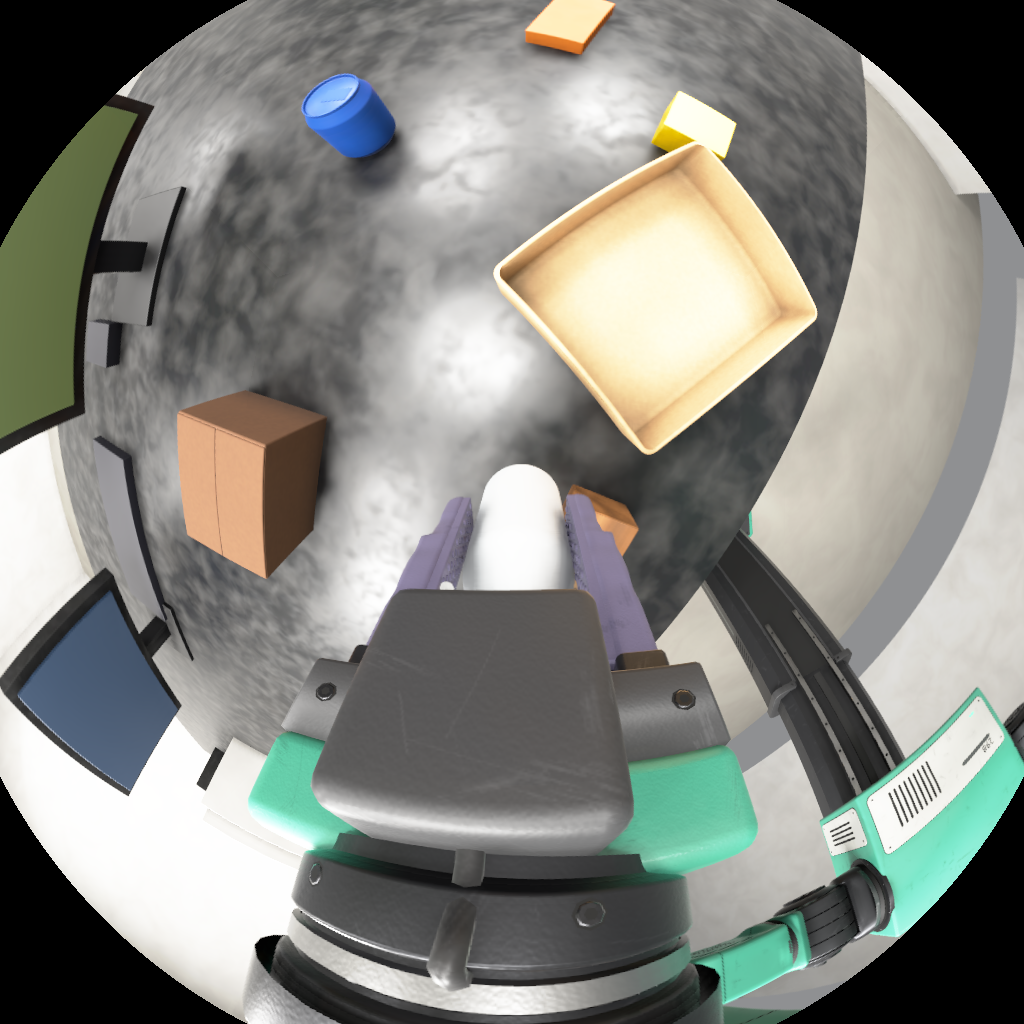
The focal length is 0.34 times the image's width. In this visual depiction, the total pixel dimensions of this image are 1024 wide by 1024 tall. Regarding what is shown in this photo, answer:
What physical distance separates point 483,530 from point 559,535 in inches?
1.24

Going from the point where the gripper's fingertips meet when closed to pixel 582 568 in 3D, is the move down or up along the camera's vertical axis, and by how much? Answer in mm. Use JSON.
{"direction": "down", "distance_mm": 19}

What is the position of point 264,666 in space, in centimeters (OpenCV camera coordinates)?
(-48.5, 30.3, 51.3)

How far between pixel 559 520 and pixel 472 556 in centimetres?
4.6

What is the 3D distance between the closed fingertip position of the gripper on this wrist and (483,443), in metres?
0.160

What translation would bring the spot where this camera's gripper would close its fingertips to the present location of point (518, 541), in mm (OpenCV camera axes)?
(-1, 11, -40)

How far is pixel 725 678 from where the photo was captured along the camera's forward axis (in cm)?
173.5

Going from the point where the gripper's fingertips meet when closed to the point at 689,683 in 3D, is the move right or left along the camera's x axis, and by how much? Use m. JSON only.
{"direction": "right", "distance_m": 0.030}

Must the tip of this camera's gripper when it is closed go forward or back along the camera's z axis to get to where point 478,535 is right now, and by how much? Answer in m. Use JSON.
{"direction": "back", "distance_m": 0.025}

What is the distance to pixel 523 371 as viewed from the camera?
282mm

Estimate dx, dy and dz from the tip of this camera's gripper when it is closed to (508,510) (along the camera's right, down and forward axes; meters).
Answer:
(-0.005, 0.000, -0.019)

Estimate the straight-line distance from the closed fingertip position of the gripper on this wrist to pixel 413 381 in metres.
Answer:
0.191

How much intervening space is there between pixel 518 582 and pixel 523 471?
94 mm

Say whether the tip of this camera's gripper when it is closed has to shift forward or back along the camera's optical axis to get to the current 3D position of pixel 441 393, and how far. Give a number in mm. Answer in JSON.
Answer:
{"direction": "forward", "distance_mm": 124}

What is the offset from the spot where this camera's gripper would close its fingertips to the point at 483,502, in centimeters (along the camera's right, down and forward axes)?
(-1.8, -0.5, 1.3)

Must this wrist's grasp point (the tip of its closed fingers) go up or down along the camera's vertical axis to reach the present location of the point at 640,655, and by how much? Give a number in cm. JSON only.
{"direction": "down", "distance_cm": 3.4}

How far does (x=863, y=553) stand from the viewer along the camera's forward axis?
1.304 meters

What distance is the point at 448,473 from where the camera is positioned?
327 mm

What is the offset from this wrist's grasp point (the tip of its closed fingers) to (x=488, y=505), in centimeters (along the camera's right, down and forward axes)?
(-1.5, -0.3, -0.1)

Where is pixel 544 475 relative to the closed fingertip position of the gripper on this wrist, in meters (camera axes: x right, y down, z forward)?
(0.016, -0.021, 0.033)
